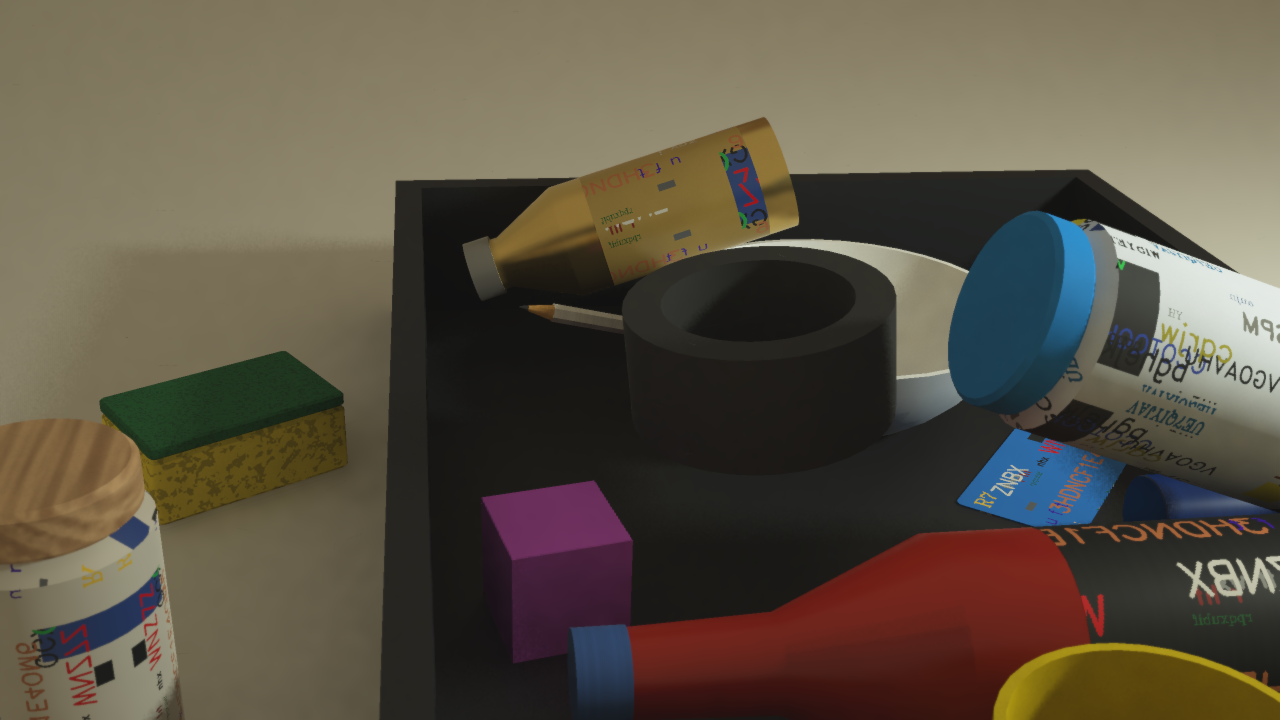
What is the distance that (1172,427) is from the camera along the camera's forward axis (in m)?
0.456

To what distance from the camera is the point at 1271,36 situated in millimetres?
1578

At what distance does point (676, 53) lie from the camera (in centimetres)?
140.9

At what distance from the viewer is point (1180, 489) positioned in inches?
21.76

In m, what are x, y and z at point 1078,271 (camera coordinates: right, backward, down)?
(0.138, -0.443, -0.028)

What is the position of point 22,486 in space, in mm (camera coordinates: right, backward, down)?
(-161, -366, 33)

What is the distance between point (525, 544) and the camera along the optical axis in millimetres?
488

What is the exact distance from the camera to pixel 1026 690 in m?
0.357

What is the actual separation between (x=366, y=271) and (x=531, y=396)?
20.2 centimetres

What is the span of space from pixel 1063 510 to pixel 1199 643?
0.186 metres

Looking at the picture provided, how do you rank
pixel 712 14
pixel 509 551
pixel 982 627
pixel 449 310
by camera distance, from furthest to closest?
pixel 712 14, pixel 449 310, pixel 509 551, pixel 982 627

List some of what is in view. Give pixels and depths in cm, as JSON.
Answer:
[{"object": "bottle", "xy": [642, 216], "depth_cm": 67.5}, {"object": "card", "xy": [1042, 482], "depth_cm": 62.6}]

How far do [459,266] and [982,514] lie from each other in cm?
32.4

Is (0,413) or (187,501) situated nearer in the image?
(187,501)

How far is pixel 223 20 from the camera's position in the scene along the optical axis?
1488 millimetres

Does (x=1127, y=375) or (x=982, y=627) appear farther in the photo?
(x=1127, y=375)

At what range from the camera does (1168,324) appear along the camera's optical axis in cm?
44.6

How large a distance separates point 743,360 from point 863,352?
0.047 m
